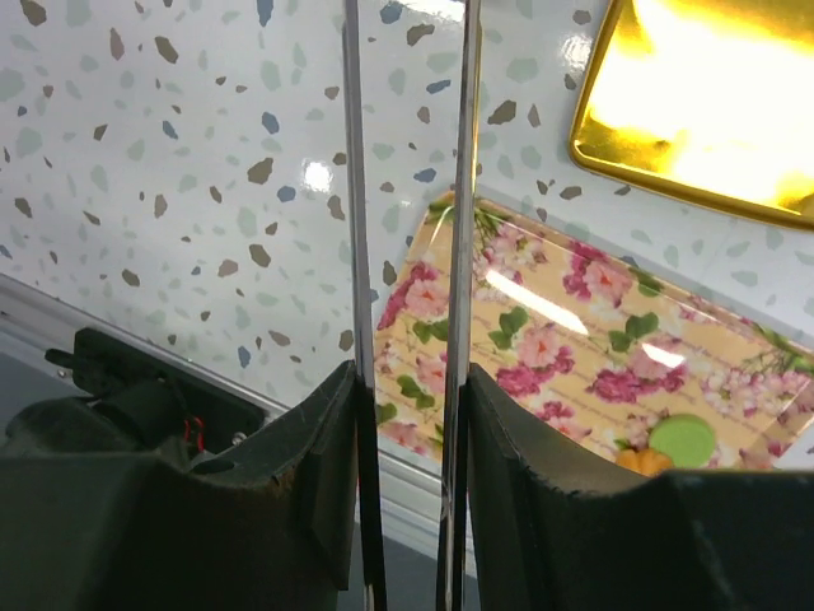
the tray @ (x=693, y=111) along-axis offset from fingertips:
20.0 cm
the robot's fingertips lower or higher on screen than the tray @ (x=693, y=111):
lower
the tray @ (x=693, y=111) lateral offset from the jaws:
right by 16.6 cm
